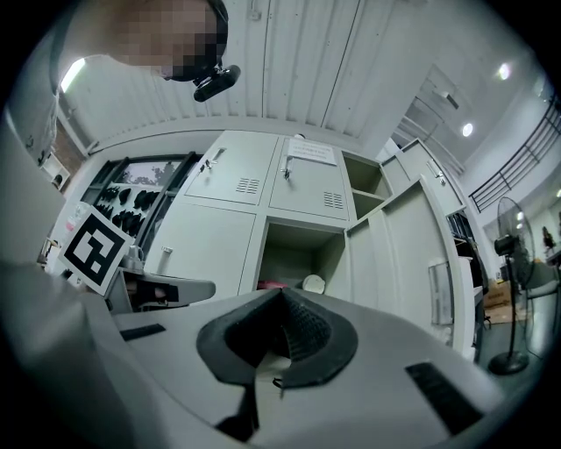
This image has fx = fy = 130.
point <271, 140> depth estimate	56.9 centimeters
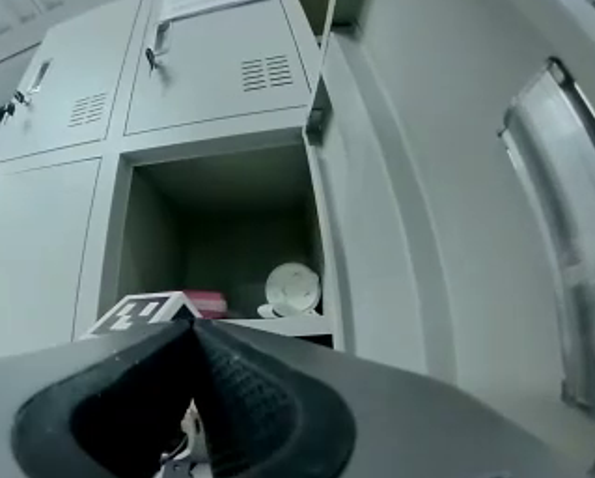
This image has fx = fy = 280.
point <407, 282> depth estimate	15.5 centimeters
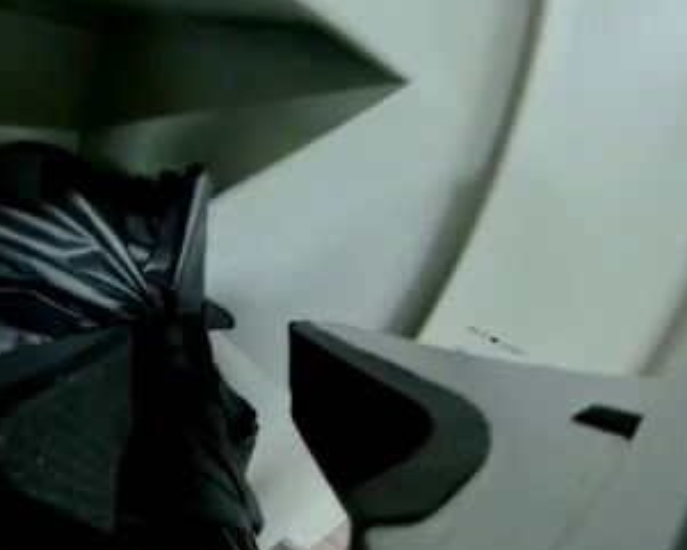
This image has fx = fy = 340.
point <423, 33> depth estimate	14.3 centimeters
